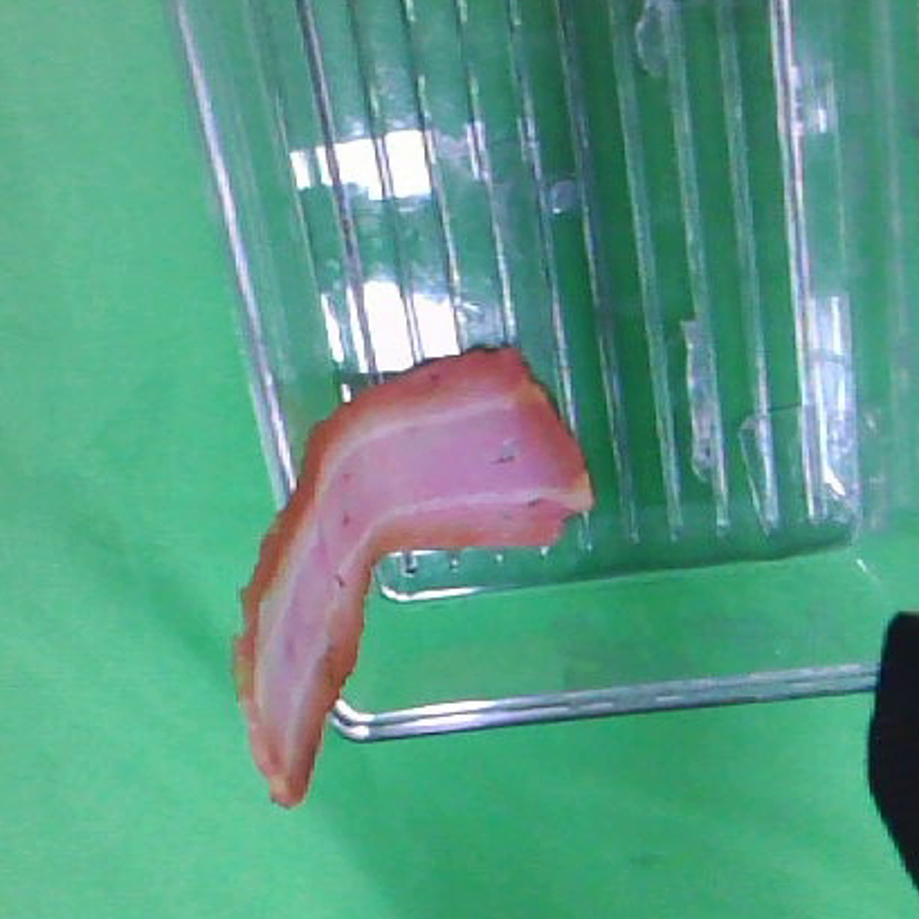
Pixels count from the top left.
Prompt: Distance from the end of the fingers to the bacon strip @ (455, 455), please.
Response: I'd put it at 14.2 centimetres.

